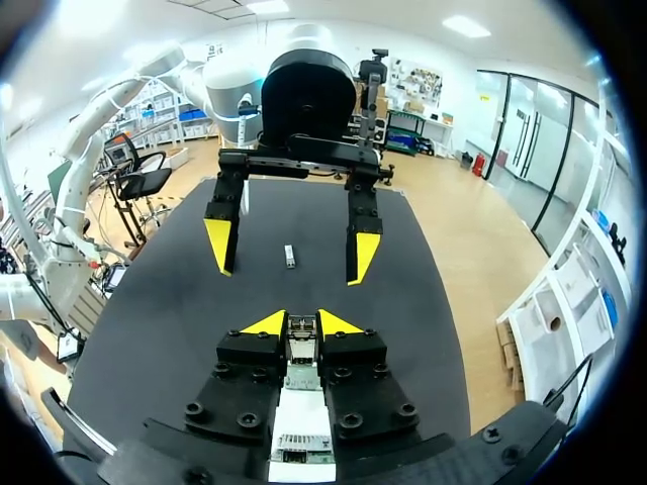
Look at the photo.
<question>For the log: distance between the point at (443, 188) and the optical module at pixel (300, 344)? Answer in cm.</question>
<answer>291.6 centimeters</answer>
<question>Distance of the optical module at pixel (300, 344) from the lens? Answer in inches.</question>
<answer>4.2 inches</answer>
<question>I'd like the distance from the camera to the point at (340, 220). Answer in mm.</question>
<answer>506 millimeters</answer>
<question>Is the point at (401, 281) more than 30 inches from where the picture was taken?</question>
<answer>no</answer>
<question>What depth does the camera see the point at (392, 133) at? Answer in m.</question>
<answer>3.131 meters</answer>
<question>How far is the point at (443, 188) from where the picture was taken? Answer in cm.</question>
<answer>234.4 centimeters</answer>
